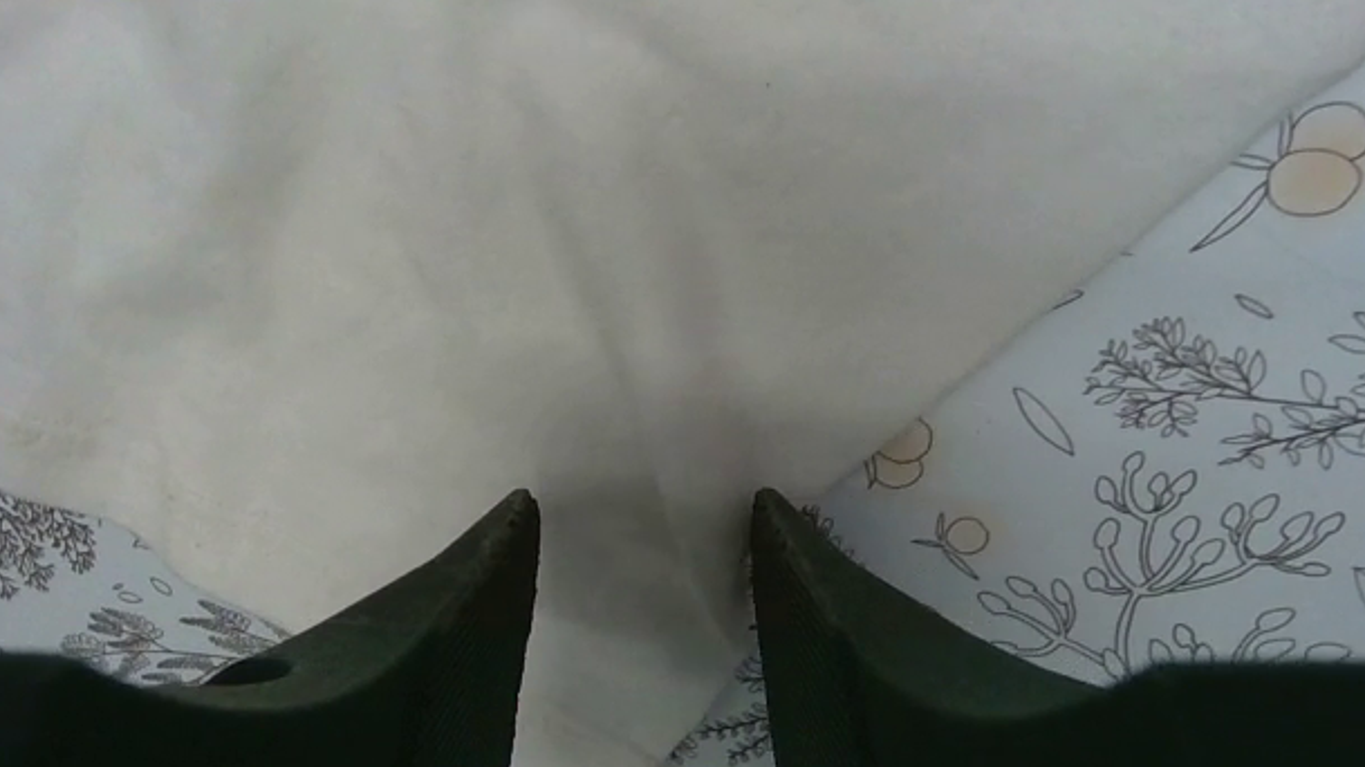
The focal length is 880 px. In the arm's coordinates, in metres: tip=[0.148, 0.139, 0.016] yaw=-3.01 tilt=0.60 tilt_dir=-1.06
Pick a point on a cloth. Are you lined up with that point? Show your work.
Cloth: at (377, 196)
Where the gripper would land if lowered straight down: (652, 495)
Error right in the picture ≈ -0.048 m
Error up in the picture ≈ 0.051 m
Picture right, in the arm's axes = (cos(yaw), sin(yaw)) = (cos(-3.01), sin(-3.01)) = (-0.991, -0.131)
Picture up, in the arm's axes = (-sin(yaw), cos(yaw)) = (0.131, -0.991)
Move = error right · picture right + error up · picture up = -0.048 · (-0.991, -0.131) + 0.051 · (0.131, -0.991) = (0.054, -0.044) m
Goal = tip + move = (0.148, 0.139) + (0.054, -0.044) = (0.202, 0.095) m
Length of the move = √(0.054² + (-0.044)²) = 0.070 m
Lined up (within 0.02 m)? 0.070 ≥ 0.02, so no
